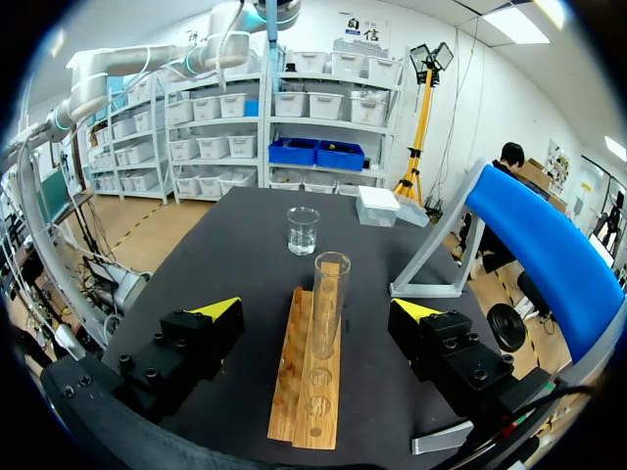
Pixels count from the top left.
camera-to-tube @ (328, 292) distance (cm)	12
estimated depth of the spot at (187, 146) (cm)	172
farther item, the spot at (315, 98) vs the spot at (232, 351)	spot at (315, 98)
measured depth of the spot at (356, 170) (cm)	176
camera range to the spot at (322, 53) (cm)	131
sensor-to-spot at (345, 396) distance (cm)	20
